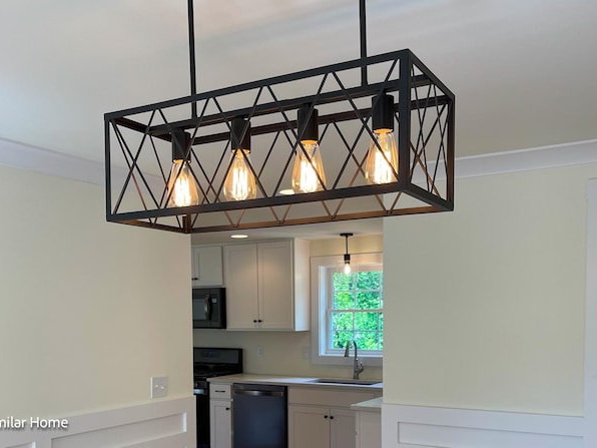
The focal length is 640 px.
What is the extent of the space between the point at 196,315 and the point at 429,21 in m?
5.41

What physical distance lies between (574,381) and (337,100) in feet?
7.65

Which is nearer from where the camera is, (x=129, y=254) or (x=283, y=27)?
(x=283, y=27)

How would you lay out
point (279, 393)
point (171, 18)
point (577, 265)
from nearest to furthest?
point (171, 18) → point (577, 265) → point (279, 393)

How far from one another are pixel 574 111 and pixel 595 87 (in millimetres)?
309

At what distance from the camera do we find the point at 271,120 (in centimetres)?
255

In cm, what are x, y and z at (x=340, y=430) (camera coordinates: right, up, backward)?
(36, -179, -553)

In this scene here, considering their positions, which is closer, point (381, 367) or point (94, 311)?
point (94, 311)

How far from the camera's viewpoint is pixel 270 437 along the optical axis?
19.1 ft

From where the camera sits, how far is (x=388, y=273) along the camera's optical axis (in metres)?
3.45

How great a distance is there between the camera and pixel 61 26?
62.8 inches

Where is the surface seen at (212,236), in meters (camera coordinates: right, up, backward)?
(-0.82, -0.12, -6.10)

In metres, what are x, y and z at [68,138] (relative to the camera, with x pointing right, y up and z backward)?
(-0.99, 0.37, -2.75)

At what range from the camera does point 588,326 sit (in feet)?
9.62

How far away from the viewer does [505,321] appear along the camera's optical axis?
3125 millimetres

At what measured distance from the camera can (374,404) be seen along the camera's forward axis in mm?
4225

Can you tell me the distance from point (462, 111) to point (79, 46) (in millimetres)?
1409

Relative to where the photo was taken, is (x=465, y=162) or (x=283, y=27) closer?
(x=283, y=27)

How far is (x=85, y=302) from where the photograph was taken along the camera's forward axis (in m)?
3.11

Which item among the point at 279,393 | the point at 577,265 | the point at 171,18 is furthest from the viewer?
the point at 279,393

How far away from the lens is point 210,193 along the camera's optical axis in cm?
412

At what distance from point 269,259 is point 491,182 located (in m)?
3.37

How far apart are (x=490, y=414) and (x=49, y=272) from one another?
2.20 metres
